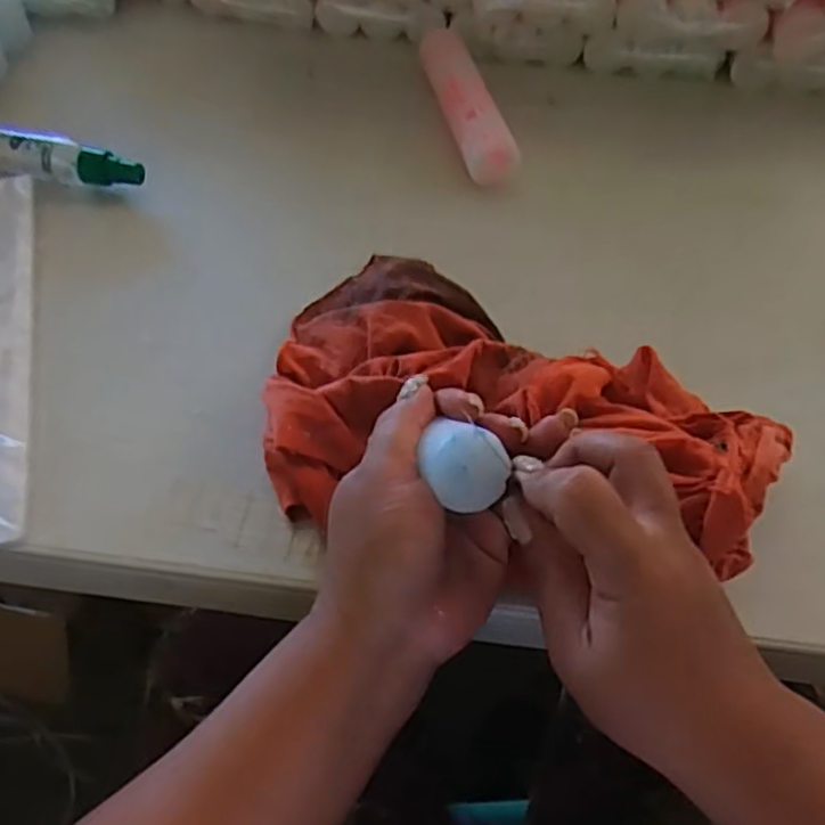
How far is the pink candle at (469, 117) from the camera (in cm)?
52.5
